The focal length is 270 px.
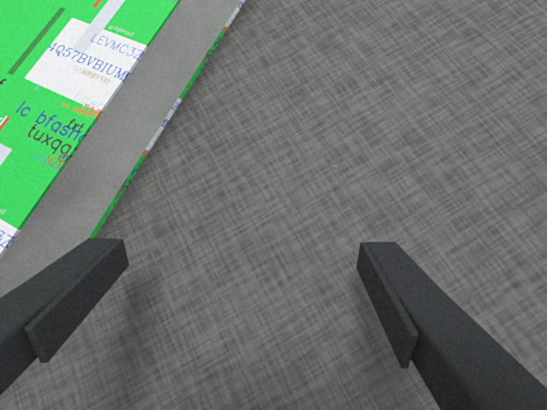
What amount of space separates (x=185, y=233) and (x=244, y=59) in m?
0.085

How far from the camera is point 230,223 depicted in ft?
0.354

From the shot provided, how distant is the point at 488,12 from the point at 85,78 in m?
0.170

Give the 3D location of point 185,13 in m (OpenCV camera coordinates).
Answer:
(-0.035, -0.075, 0.107)

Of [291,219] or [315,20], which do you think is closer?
[291,219]

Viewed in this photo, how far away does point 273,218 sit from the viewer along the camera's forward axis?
0.107 meters

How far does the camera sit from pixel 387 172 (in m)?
0.108

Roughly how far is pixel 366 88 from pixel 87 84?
0.107 meters

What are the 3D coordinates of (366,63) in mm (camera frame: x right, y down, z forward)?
(41, -63, 122)

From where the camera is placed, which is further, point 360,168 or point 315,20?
point 315,20

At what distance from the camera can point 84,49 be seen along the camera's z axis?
0.319ft

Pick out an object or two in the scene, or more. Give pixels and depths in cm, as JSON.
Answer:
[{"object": "book", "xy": [86, 111], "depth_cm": 9.0}]

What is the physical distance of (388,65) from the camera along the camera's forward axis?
121 millimetres

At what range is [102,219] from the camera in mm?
112

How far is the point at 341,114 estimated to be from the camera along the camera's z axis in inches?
4.58

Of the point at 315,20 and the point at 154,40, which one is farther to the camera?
the point at 315,20

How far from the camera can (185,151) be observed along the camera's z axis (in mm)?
118

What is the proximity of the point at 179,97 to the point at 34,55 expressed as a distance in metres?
0.051
